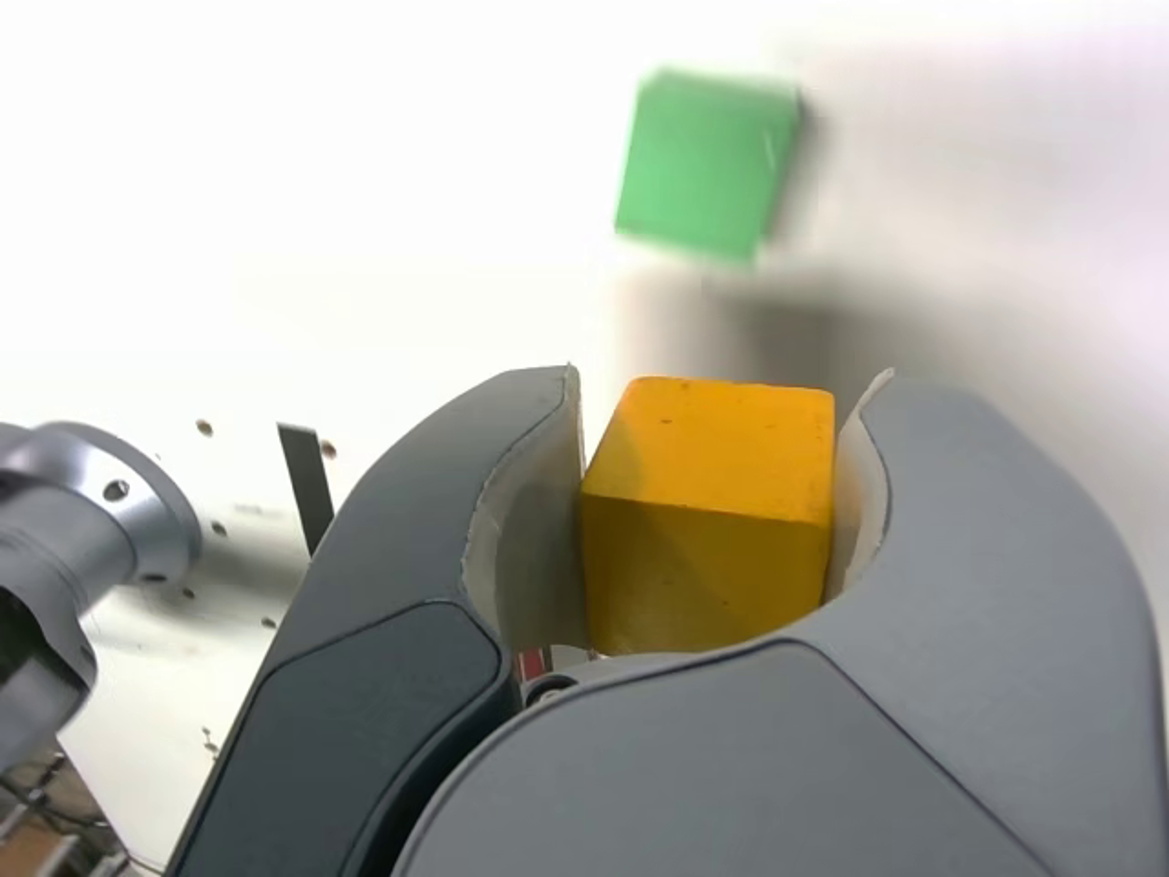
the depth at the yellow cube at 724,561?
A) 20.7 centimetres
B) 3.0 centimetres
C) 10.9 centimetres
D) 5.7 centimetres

C)

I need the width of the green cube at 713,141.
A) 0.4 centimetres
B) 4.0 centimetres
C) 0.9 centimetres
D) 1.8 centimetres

B)

